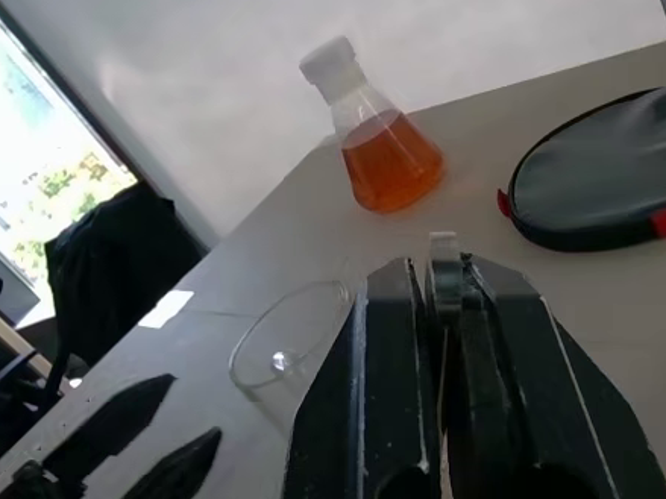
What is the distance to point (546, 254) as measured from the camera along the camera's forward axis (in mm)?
422

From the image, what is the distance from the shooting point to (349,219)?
673 millimetres

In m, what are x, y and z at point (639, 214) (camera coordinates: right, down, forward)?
(0.196, -0.022, 0.370)

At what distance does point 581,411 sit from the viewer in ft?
0.202

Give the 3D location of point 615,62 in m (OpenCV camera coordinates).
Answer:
(0.290, -0.192, 0.590)

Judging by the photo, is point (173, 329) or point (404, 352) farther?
point (173, 329)

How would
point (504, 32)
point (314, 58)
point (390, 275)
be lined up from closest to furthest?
point (390, 275), point (314, 58), point (504, 32)

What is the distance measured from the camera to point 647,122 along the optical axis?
0.441 m

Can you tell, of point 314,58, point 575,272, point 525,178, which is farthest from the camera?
point 314,58

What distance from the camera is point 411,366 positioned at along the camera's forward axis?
6.6 cm

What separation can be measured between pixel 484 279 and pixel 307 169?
0.828 metres

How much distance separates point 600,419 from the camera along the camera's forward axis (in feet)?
0.200

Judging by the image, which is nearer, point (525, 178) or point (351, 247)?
point (525, 178)

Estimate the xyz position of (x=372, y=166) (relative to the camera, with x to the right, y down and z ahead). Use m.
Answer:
(0.040, -0.084, 0.602)

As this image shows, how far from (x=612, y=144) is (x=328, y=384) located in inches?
17.59

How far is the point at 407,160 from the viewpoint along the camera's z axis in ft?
1.946

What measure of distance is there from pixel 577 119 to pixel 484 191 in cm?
10.2

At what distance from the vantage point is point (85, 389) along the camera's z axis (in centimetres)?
74.7

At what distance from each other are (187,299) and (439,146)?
373 millimetres

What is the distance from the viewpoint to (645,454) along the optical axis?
5.9cm

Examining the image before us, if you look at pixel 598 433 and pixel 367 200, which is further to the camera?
pixel 367 200

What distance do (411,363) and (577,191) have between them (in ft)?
1.328

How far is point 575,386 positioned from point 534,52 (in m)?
0.912
